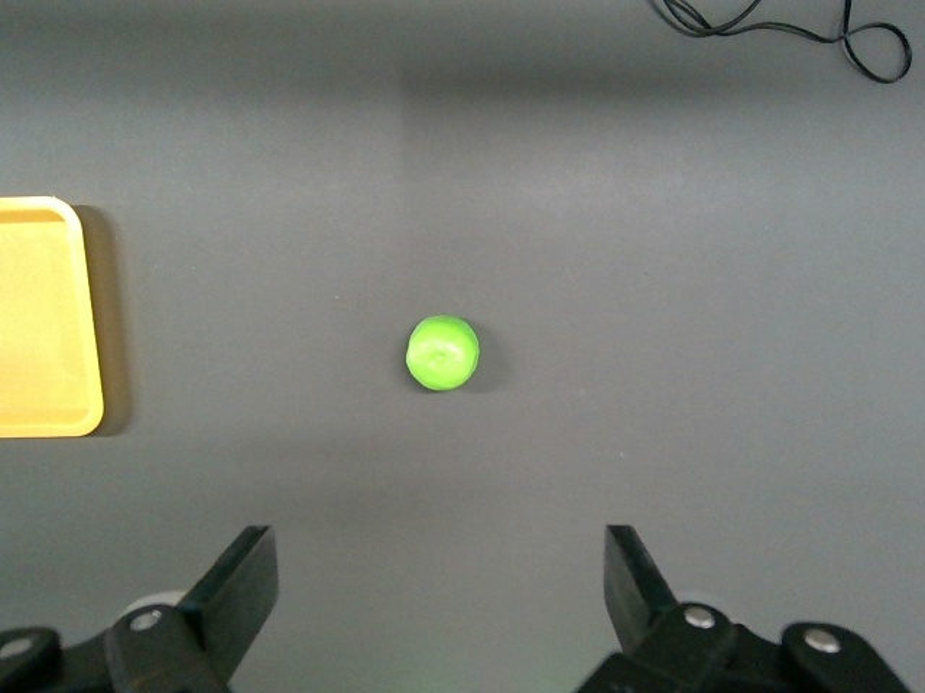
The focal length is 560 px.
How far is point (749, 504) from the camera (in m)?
0.641
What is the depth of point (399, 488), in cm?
65.6
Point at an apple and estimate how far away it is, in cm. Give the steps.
Location: (441, 352)
Edges: (434, 390), (452, 317)
Size in pixels = √((452 − 434)² + (390 − 317)²) = 75 px
Real size ≈ 7.7 cm
Distance from the camera = focal length × real size ÷ size in pixels = 560 × 7.7 ÷ 75 = 57.5 cm
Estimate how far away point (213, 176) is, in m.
0.612
